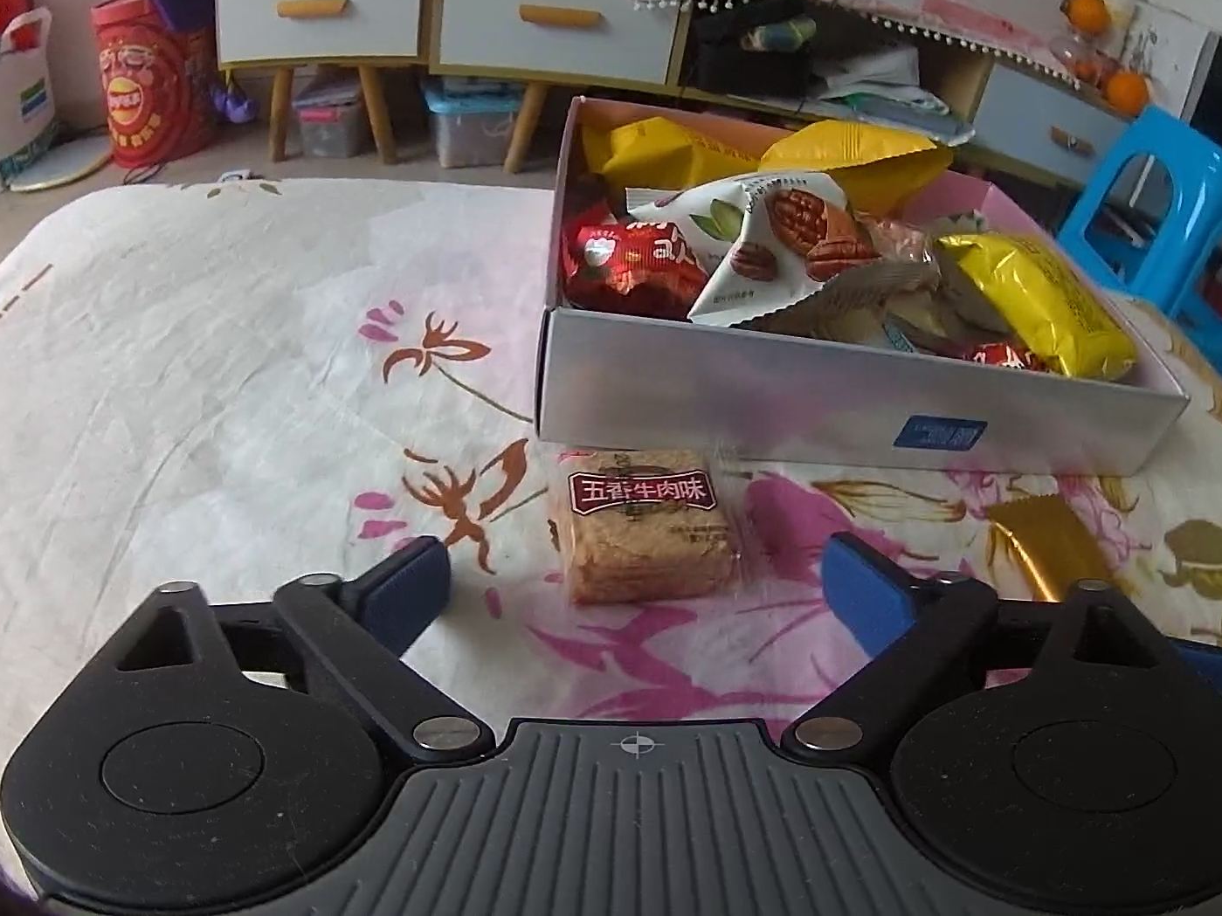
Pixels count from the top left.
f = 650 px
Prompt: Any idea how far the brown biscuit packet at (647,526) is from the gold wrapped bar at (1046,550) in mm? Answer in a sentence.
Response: Measured point to point, the brown biscuit packet at (647,526) and the gold wrapped bar at (1046,550) are 127 mm apart.

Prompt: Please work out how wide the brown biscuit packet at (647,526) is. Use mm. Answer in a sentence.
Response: To fit around the brown biscuit packet at (647,526), the fingers should spread 42 mm.

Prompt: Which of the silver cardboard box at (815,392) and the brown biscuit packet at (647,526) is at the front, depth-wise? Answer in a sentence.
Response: Comparing the silver cardboard box at (815,392) with the brown biscuit packet at (647,526), the nearer to the camera is the brown biscuit packet.

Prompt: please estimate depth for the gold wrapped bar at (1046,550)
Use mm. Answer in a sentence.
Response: The estimated depth of the gold wrapped bar at (1046,550) from the camera is 170 mm.

